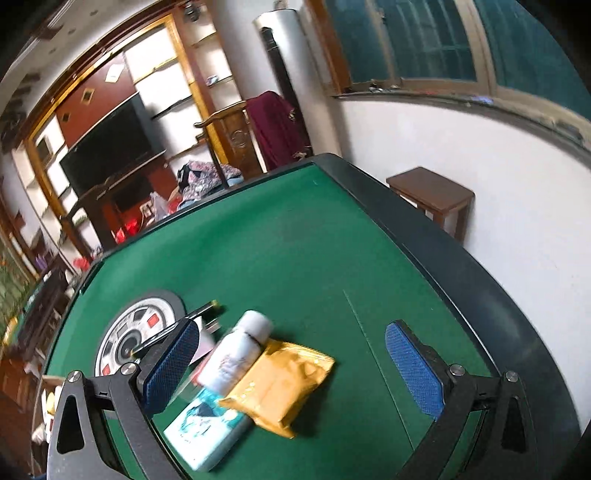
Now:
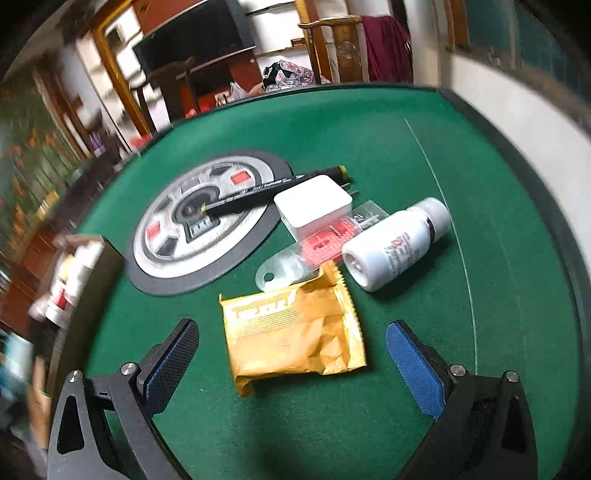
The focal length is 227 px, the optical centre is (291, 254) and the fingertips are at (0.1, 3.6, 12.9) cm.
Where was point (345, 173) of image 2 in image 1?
[215, 306]
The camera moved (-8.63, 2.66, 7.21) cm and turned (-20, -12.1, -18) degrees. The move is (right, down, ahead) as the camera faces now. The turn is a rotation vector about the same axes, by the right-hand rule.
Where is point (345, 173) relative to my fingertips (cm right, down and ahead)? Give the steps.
In image 1: (215, 306)
Lens distortion: too large to triangulate
Estimated depth ≈ 20.7 cm
Right of the camera ≈ 5.2 cm
Down from the camera ≈ -7.9 cm
From the fingertips = (right, down, depth) − fingertips = (5.2, -7.9, 20.7) − (0.1, 3.6, 12.9) = (5.1, -11.5, 7.8) cm
Between the fingers? no
